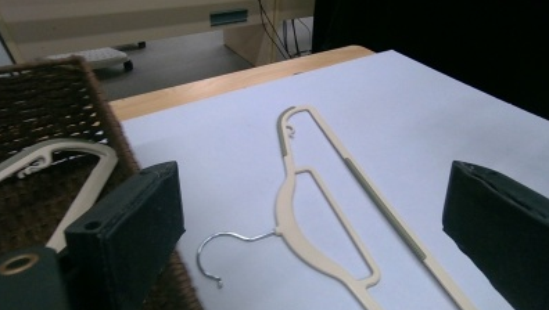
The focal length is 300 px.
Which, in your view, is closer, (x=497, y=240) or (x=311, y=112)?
(x=497, y=240)

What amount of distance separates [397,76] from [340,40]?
3.566ft

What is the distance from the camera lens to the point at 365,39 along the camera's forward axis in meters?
1.481

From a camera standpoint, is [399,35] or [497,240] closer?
[497,240]

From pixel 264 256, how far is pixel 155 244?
0.690ft

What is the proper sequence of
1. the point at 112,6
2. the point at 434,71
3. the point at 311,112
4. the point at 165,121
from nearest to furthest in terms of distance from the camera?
the point at 165,121 < the point at 311,112 < the point at 434,71 < the point at 112,6

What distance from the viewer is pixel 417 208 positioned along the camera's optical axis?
0.329 meters

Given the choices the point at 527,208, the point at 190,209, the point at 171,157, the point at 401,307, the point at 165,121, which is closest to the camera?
the point at 527,208

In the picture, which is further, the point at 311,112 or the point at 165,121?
the point at 311,112

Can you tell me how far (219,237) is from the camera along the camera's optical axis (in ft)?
0.945

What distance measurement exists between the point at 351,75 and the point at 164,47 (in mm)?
1865

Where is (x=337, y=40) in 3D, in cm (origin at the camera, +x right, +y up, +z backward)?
(32.9, 59.6, -156.4)

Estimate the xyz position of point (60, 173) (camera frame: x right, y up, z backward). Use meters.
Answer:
(-0.231, -0.020, -0.327)

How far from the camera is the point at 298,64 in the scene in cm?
63.5

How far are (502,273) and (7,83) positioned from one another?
0.369 meters

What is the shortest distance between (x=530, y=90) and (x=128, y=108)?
1053 mm

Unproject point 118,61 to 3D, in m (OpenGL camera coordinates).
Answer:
(-0.880, 0.528, -1.717)

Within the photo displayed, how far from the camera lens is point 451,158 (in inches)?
15.78

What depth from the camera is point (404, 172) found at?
0.374m

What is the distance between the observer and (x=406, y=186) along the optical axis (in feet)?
1.167

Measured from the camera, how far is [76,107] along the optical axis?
316 mm

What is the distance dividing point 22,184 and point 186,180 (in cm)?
16.2

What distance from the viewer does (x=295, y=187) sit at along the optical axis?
34.3 cm
